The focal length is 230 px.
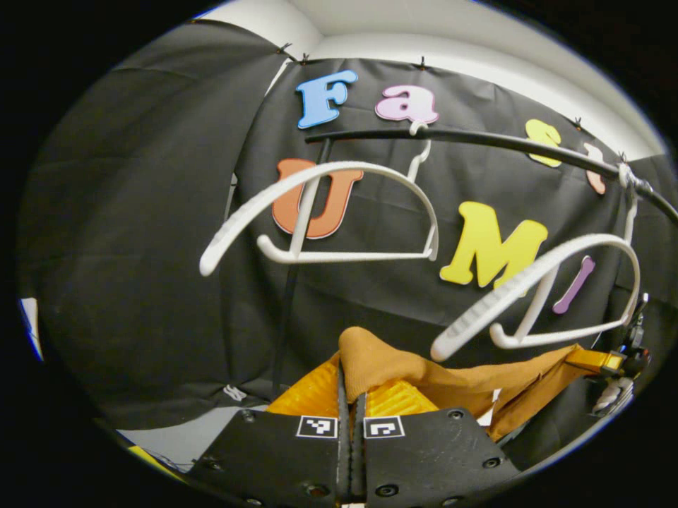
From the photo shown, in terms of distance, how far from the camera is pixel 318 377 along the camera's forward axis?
107 millimetres

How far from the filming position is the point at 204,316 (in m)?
0.74

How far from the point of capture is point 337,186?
667 millimetres

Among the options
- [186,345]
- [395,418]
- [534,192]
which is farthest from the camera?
[186,345]

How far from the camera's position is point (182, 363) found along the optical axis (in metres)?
0.66

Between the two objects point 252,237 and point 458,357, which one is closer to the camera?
point 458,357

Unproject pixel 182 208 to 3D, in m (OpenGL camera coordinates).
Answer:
(-0.500, 0.164, -0.586)

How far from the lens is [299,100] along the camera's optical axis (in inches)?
26.33

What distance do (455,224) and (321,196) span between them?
1.363 ft

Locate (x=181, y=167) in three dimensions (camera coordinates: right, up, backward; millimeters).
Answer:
(-495, 302, -529)

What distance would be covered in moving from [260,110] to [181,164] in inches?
15.26

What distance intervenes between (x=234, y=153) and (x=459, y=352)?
1.07 meters

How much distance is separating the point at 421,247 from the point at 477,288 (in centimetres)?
22.7

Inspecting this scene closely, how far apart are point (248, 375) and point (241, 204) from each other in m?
0.86

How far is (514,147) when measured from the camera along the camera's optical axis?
0.14m

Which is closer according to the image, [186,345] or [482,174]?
[482,174]

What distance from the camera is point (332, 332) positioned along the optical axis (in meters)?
0.71

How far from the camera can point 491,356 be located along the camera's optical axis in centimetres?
56.6

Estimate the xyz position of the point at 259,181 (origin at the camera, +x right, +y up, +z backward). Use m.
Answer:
(-0.285, 0.289, -0.739)

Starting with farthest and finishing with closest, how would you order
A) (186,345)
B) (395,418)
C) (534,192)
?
(186,345)
(534,192)
(395,418)

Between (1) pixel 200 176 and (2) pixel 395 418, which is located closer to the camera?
(2) pixel 395 418

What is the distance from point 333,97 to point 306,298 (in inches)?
31.81

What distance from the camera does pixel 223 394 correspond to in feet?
2.76
